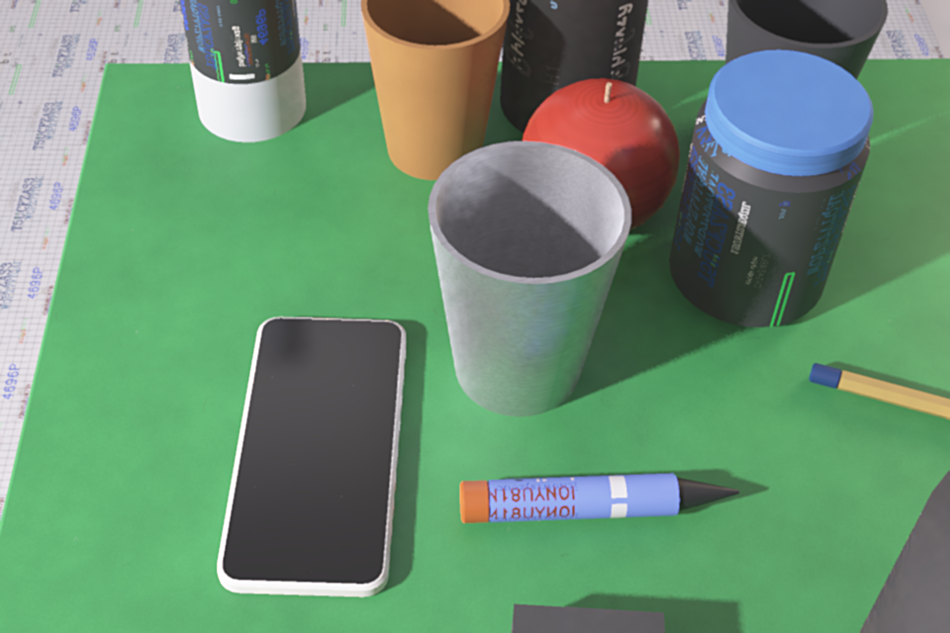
From the viewpoint of this photo, the marker located at (584, 497) is 0.55 metres away.
Between the point at (373, 11) and the jar located at (769, 187), the object deeper in the scene is the point at (373, 11).
The estimated distance from the phone located at (317, 460) to the marker located at (584, 497) is 0.12 metres.
The phone located at (317, 460) is at a depth of 0.57 metres.
